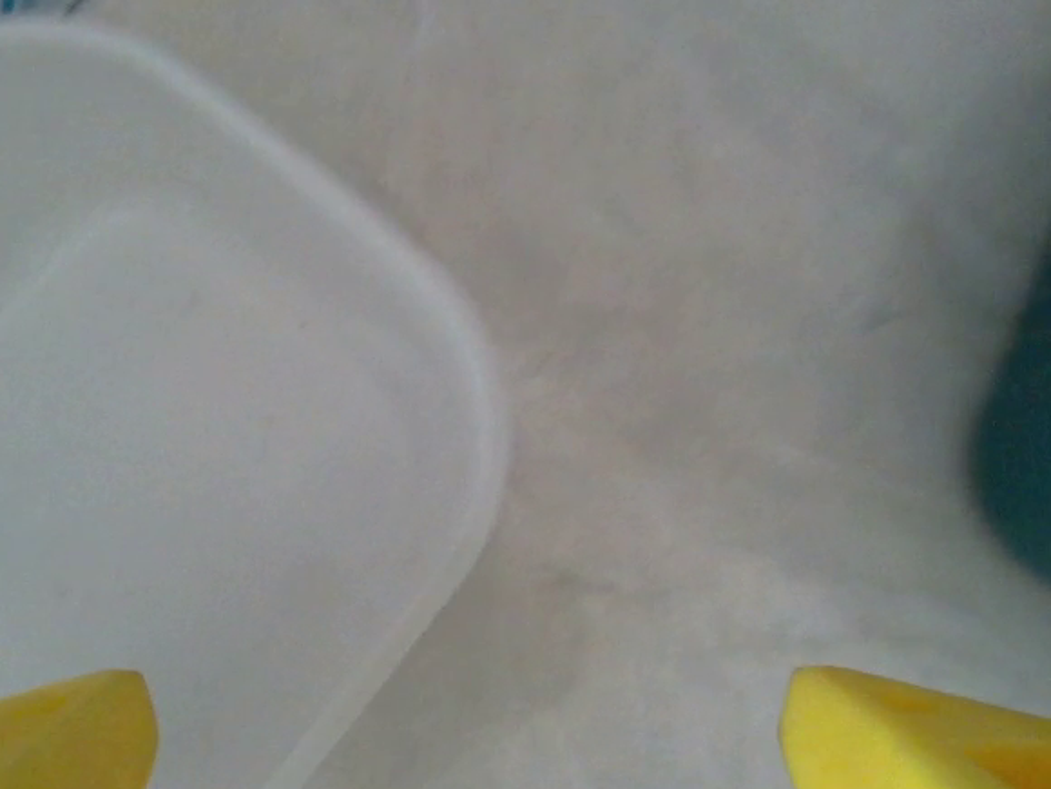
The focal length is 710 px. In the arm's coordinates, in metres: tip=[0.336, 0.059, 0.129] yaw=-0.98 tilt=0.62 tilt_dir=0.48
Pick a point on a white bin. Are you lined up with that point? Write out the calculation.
White bin: at (468, 365)
Spot straight below the gripper: (434, 623)
Offset right in the picture ~ 0.010 m
Offset up in the picture ~ 0.075 m
Picture right, in the arm's axes = (cos(yaw), sin(yaw)) = (cos(-0.98), sin(-0.98)) = (0.557, -0.830)
Picture up, in the arm's axes = (-sin(yaw), cos(yaw)) = (0.830, 0.557)
Move = offset right * picture right + offset up * picture up = 0.010 * (0.557, -0.830) + 0.075 * (0.830, 0.557) = (0.068, 0.033) m
New position = tip + move = (0.336, 0.059) + (0.068, 0.033) = (0.404, 0.092) m
Length of the move = sqrt(0.068**2 + 0.033**2) = 0.076 m
Lined up (within 0.02 m)? 0.076 >= 0.02, so no
